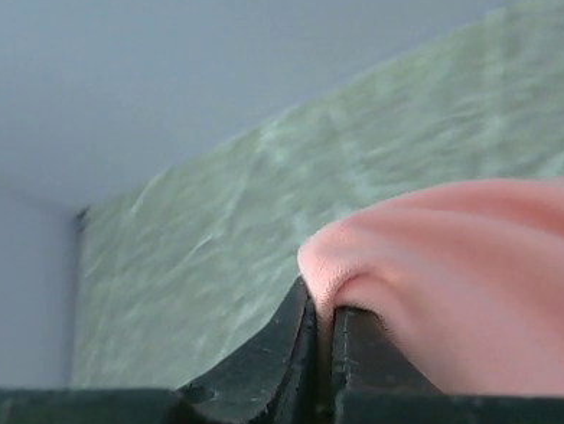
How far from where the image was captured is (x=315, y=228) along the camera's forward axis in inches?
29.02

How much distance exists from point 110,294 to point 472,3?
0.70 meters

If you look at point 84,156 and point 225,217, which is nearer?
point 225,217

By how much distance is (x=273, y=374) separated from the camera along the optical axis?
84 mm

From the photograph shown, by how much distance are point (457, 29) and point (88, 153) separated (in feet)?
1.93

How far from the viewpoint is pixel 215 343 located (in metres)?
0.78

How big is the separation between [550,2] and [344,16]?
9.52 inches

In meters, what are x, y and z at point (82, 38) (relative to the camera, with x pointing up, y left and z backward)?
(0.205, 0.233, -0.702)

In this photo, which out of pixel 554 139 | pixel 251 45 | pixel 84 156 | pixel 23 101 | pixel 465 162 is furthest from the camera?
pixel 84 156

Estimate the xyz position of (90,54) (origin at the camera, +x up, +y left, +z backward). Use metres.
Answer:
(0.193, 0.232, -0.725)

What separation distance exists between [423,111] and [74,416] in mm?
694

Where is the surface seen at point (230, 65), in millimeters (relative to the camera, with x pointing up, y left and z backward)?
(190, 66, -752)

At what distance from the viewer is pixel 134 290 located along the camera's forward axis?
0.92 meters

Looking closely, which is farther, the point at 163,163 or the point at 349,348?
the point at 163,163

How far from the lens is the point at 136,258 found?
94.4 cm

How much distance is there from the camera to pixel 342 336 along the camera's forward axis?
0.10 metres

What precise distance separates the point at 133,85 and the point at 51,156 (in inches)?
9.22

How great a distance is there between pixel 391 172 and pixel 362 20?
188 mm

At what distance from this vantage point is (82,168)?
96.8 centimetres

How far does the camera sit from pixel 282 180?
801 millimetres

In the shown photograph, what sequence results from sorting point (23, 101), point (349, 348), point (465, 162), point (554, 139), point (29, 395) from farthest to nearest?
point (23, 101), point (465, 162), point (554, 139), point (349, 348), point (29, 395)

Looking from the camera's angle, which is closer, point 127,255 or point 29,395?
point 29,395

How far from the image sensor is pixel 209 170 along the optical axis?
902 millimetres
